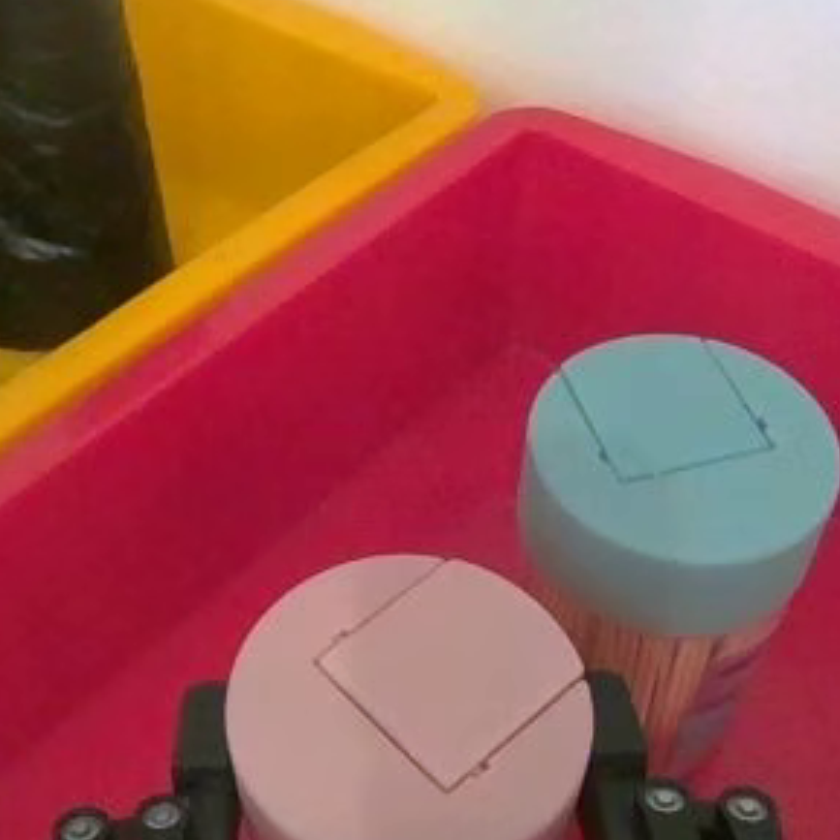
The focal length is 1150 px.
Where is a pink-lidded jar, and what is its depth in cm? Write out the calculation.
Location: (405, 690)
Endpoints: (232, 766), (589, 747)
Span in pixels = sqrt((589 - 232)^2 + (766 - 747)^2) = 358 px
True span ≈ 4.5 cm
Depth = focal length * true span / span in pixels = 1150 * 4.5 / 358 = 14.5 cm
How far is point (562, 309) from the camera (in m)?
0.292
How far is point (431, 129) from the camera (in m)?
0.272
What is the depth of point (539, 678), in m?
0.149
